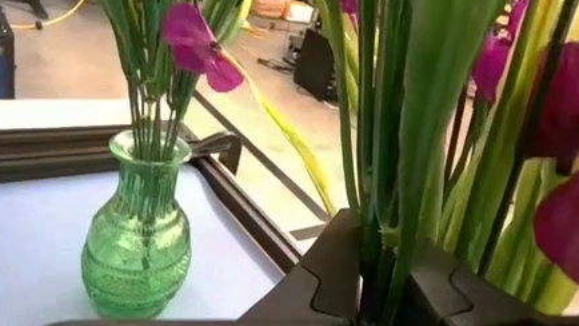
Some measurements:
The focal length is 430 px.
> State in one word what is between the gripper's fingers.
Stems
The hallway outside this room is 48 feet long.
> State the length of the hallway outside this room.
48 feet
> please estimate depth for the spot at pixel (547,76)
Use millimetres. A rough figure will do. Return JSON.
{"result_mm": 88}
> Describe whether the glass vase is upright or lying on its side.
The glass vase is standing upright.
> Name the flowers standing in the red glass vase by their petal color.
The vase is green; the petals are purple.
